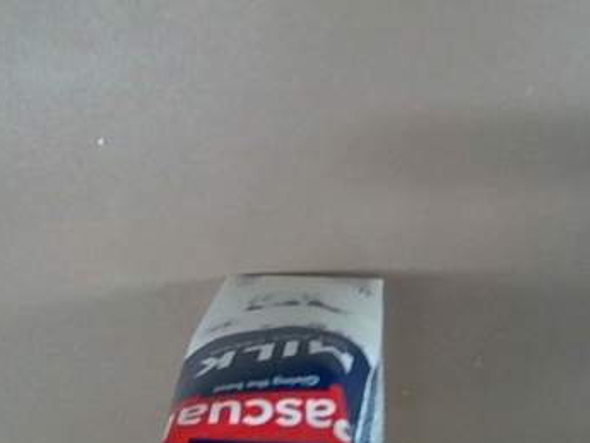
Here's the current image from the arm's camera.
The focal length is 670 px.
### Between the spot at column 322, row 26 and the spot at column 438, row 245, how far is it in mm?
Roughly 114 millimeters

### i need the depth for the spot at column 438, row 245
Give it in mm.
Roughly 313 millimeters

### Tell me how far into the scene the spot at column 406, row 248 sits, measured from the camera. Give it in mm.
Roughly 314 millimeters

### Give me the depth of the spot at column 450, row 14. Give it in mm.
Roughly 293 millimeters

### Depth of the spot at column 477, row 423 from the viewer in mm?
Roughly 329 millimeters

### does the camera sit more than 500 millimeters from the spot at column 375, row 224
No

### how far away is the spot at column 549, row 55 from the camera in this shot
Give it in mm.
Roughly 294 millimeters

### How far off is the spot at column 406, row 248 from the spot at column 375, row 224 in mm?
Roughly 19 millimeters

